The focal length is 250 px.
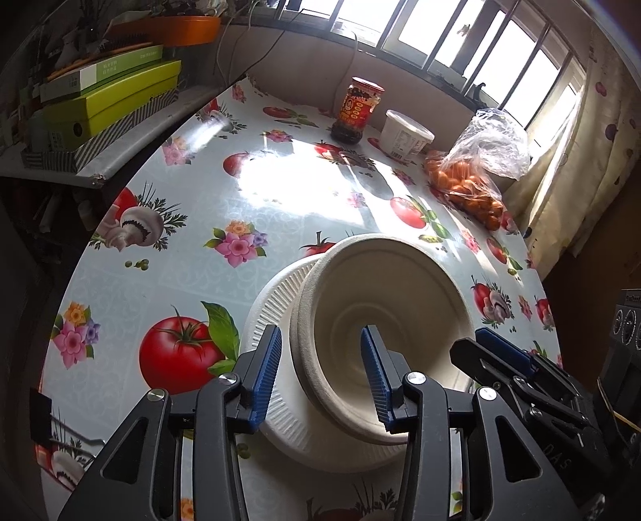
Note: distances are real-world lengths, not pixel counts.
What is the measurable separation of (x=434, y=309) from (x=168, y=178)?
1.030 ft

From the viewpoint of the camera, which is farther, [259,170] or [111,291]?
[259,170]

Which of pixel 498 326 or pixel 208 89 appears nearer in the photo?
pixel 498 326

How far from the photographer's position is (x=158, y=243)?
0.197 metres

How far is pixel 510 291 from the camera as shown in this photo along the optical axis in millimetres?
351

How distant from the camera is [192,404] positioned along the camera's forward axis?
68 millimetres

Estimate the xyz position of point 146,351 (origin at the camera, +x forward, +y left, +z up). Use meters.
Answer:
(0.144, 0.130, -0.062)

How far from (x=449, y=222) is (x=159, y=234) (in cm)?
44.1

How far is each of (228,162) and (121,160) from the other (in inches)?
7.09

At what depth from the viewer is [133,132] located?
0.960 feet

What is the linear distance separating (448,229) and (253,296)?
13.52 inches

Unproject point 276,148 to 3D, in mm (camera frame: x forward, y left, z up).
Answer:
(352, 67, 189)

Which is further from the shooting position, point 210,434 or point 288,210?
point 288,210

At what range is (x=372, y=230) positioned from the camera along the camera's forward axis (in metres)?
0.303

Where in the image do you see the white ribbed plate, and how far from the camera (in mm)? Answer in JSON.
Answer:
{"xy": [273, 305], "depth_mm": 171}

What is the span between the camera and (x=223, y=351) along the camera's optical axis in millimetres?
168

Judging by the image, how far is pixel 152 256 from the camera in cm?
18.9

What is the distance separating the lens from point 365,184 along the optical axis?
36.8cm
